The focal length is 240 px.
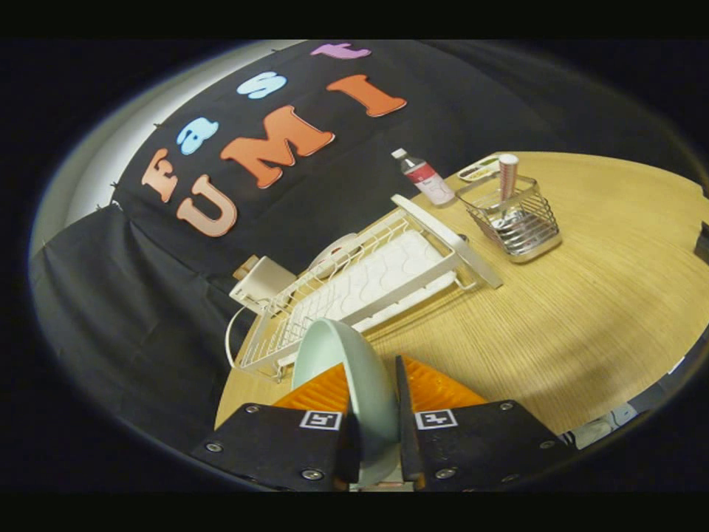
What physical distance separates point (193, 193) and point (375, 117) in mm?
769

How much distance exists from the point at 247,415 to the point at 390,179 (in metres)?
0.797

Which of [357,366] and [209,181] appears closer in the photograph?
[357,366]

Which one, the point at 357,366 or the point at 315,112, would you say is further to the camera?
the point at 315,112

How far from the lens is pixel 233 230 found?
0.885 metres

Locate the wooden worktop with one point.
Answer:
[579, 311]

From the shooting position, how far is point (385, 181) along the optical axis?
0.749m

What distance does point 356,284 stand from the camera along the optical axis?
43.6cm

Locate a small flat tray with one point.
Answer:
[479,171]

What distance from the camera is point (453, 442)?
0.157ft

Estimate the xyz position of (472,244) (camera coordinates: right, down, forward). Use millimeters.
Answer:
(166, -37, 313)

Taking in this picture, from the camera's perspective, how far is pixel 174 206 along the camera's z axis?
0.823m

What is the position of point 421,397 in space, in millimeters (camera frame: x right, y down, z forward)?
(28, 66, 87)

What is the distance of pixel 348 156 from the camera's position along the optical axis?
71.0 cm

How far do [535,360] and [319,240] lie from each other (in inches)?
32.45

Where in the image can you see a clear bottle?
(423, 177)

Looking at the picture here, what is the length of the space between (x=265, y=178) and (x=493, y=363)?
34.08 inches

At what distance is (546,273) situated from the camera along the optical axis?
0.188m

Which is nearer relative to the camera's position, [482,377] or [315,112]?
[482,377]

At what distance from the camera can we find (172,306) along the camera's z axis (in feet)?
2.798
